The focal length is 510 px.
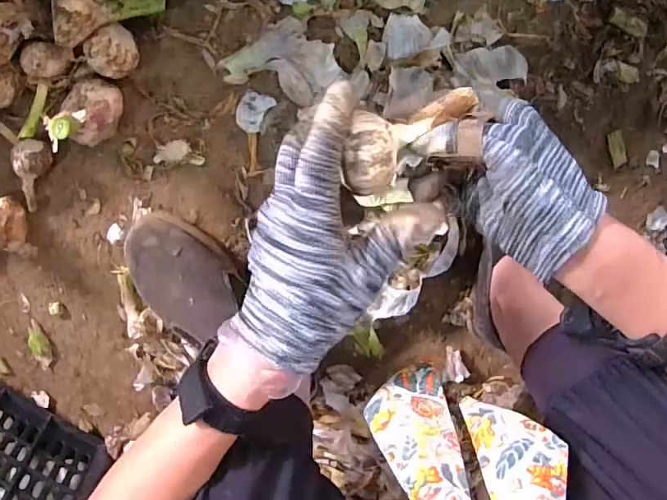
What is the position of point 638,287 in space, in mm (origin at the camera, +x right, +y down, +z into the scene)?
(171, 23, 247)

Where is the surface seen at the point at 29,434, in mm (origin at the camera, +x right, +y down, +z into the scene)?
(-377, 234, 516)

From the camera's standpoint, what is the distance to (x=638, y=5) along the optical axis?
0.406m

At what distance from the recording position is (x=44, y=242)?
47.8 centimetres

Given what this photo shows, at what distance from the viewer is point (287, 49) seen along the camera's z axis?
1.348ft

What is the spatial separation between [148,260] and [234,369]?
0.210 m

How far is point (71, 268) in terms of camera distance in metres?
0.490

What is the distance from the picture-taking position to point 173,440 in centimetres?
28.7

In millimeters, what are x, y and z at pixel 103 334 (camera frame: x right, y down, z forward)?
(-260, 98, 526)

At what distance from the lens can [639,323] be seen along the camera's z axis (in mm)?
258

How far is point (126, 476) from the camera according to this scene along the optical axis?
28.3 centimetres

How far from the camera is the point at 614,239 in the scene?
24.0 centimetres

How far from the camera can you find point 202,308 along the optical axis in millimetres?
459
